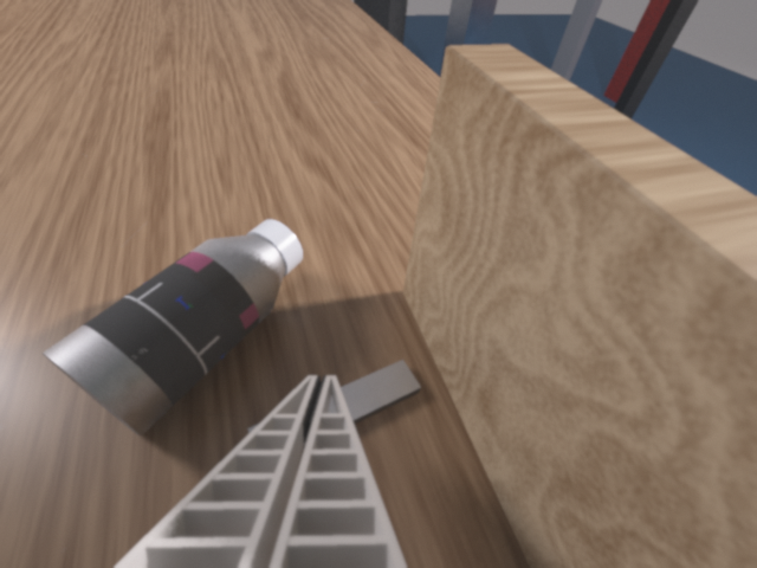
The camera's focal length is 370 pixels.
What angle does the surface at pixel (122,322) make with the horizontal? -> ~2 degrees
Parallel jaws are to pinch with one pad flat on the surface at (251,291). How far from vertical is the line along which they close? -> ~61 degrees
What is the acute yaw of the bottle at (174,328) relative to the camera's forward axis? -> ~27 degrees
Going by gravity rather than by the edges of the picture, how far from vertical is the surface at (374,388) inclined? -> ~90 degrees
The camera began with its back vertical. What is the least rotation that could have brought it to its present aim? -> ~48 degrees
